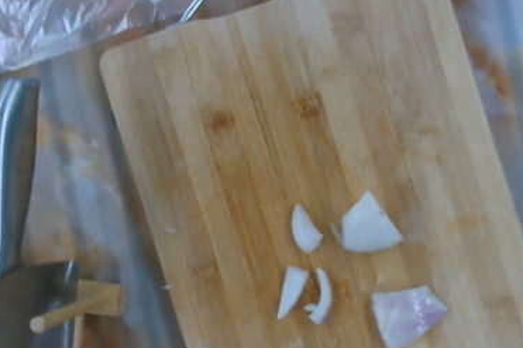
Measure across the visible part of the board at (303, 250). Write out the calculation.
Actual size ~ 23.8 cm
Endpoints: (169, 292), (507, 187)
Size in pixels = sqrt((507 - 169)**2 + (292 - 187)**2) = 354 px
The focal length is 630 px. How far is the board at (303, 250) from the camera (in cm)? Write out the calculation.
Distance = focal length * actual size / size in pixels = 630 * 23.8 / 354 = 42.4 cm
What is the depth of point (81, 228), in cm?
46.1
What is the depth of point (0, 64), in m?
0.459
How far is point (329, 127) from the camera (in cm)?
42.6
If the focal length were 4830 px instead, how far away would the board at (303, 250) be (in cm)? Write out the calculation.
Distance = focal length * actual size / size in pixels = 4830 * 23.8 / 354 = 324.7 cm
